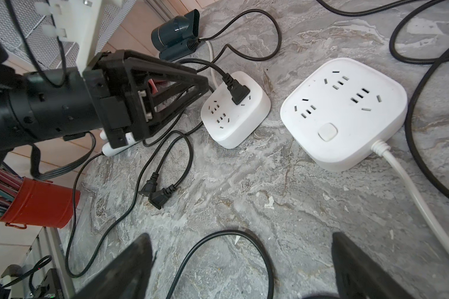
1. Forward gap along the tool axis between gripper tips and the power strip at (231, 120) in cm?
18.9
2. Forward gap along the tool axis between gripper tips and the black plug at (149, 188) in cm?
19.8
3. If the jaws kept going straight ahead, would they pass within 5 cm of the power strip at (231, 120)?
Yes
4. Right or left: which way to slide the gripper toward the black plug at (149, 188)?
left
